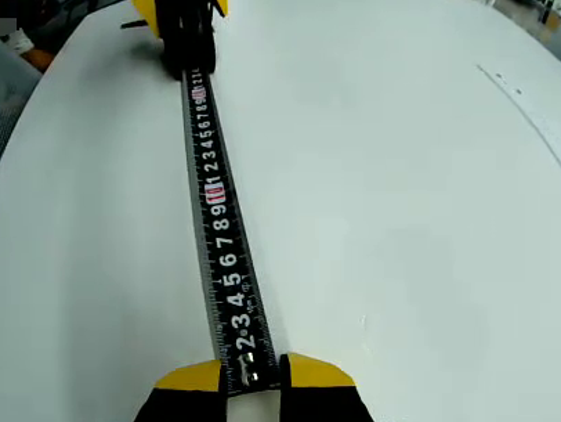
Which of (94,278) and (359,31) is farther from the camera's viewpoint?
(359,31)

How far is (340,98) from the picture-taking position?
21.9 centimetres

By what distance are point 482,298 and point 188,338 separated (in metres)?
0.167

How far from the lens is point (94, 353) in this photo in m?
0.118

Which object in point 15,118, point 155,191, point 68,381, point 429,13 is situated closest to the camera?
point 68,381

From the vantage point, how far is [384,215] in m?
0.166

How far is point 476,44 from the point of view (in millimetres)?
333

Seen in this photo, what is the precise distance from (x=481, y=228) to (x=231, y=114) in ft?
0.640

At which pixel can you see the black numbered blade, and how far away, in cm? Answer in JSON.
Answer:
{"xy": [221, 227], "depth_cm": 14.9}

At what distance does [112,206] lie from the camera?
16.4cm

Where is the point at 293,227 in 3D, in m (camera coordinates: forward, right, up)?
(0.160, 0.007, -0.009)

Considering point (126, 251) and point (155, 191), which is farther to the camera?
point (155, 191)

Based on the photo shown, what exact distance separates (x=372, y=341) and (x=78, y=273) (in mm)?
167

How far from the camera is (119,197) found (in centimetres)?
16.8

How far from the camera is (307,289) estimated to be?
14.2 cm

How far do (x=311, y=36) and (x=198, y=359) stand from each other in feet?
1.023

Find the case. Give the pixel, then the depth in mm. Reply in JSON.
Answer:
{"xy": [185, 20], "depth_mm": 197}

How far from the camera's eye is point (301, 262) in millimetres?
150

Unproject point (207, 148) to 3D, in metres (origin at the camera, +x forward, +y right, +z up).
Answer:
(0.178, -0.045, 0.039)
